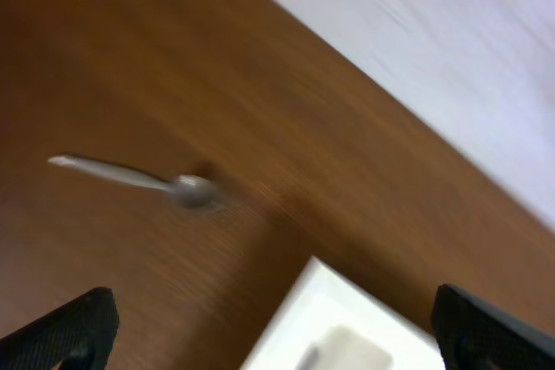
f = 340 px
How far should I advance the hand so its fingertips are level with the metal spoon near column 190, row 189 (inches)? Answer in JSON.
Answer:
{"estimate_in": 6.8}
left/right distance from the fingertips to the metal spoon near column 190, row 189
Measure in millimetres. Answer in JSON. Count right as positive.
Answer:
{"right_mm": -70}
